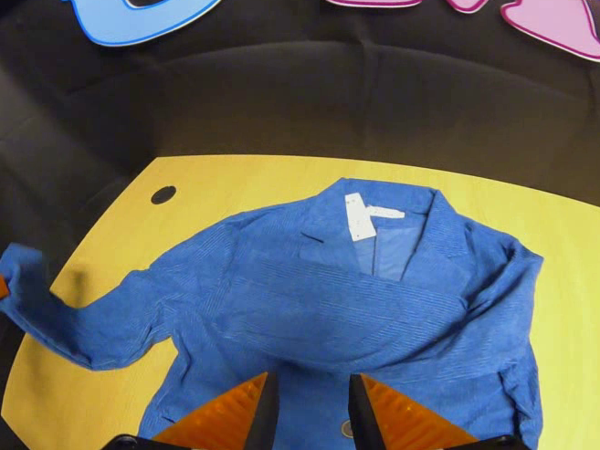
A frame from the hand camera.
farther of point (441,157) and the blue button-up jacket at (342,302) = point (441,157)
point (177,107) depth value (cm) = 49
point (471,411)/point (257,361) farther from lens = point (257,361)
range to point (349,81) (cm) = 38
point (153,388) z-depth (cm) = 27
